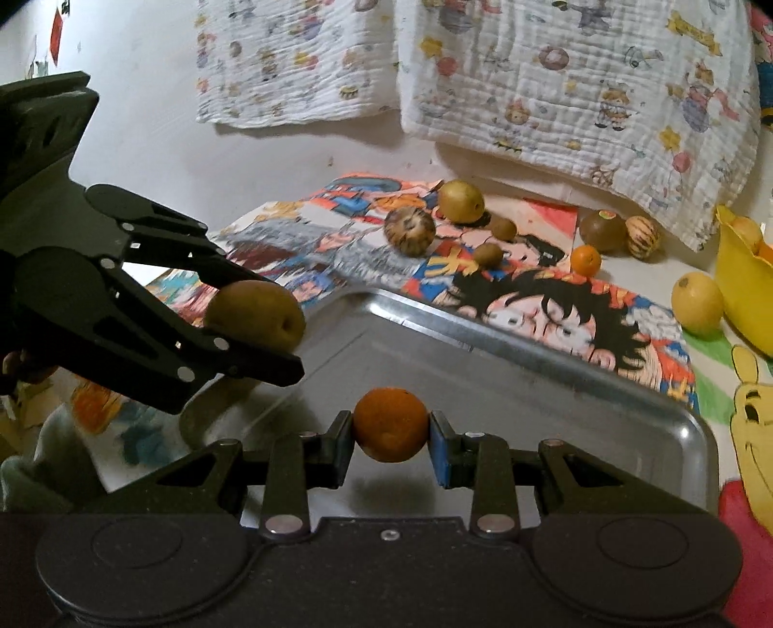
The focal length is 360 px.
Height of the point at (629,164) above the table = 4.4 in
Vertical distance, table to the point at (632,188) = 3.2 in
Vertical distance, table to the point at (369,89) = 6.3 in
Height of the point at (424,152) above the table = 2.4 in
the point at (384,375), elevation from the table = 0.0 in
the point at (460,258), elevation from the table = 0.0 in
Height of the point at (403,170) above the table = 1.1 in
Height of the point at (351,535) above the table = 4.4 in
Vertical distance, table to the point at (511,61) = 8.2 in
